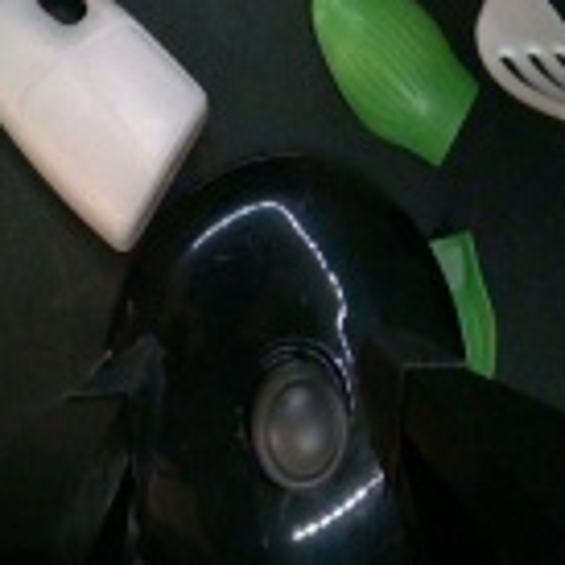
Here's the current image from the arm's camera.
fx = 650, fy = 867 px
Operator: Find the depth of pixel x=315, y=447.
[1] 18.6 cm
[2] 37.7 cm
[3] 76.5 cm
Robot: [1]
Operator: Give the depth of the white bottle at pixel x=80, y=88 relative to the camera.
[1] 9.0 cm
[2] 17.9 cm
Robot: [2]
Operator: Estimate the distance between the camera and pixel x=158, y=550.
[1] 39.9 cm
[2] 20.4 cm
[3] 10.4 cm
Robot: [2]
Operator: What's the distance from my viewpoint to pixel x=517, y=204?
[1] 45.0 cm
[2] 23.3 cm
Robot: [2]
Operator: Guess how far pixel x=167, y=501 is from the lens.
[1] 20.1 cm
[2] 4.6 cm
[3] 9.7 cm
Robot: [1]
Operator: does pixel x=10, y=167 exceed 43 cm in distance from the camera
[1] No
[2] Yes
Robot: [1]
